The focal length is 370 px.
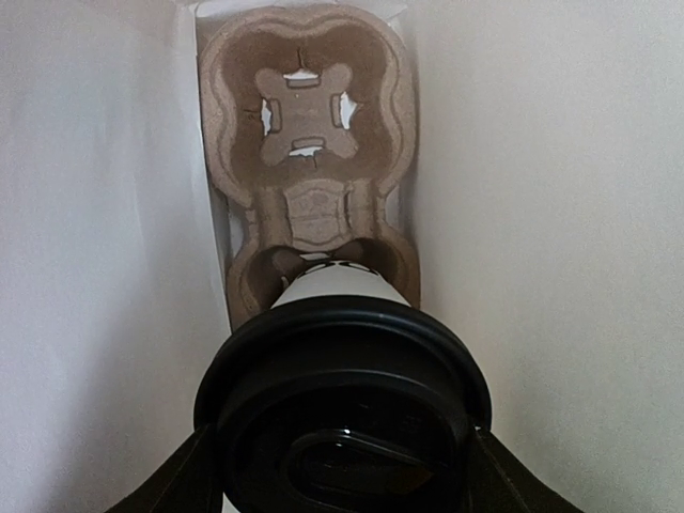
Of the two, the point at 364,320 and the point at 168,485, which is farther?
the point at 364,320

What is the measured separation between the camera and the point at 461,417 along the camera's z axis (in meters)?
0.077

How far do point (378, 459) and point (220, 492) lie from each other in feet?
0.147

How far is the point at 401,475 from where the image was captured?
3.12 inches

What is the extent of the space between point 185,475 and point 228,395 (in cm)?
2.4

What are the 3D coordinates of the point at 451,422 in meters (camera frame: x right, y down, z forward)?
(0.027, 0.038, 0.075)

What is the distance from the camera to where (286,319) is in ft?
0.283

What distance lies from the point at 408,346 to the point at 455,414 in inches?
0.78

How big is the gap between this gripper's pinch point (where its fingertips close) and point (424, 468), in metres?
0.027

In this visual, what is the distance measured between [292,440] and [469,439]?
0.043 meters

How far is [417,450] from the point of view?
0.253ft

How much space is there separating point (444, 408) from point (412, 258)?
0.134 m

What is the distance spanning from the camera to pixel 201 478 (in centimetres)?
7.3

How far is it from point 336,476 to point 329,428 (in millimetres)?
17

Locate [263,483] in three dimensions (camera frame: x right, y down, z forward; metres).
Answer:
(-0.018, 0.058, 0.080)

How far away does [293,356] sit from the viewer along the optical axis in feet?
0.267

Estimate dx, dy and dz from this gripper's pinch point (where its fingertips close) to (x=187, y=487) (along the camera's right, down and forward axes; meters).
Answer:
(-0.033, -0.001, -0.028)

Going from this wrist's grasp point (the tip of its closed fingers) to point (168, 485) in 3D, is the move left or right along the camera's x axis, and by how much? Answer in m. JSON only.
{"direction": "left", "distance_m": 0.035}

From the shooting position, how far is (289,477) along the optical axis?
0.079 meters

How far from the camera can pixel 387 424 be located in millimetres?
77

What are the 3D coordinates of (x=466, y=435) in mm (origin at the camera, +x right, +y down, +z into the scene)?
(33, 45, 80)

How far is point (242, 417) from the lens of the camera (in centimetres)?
7.7
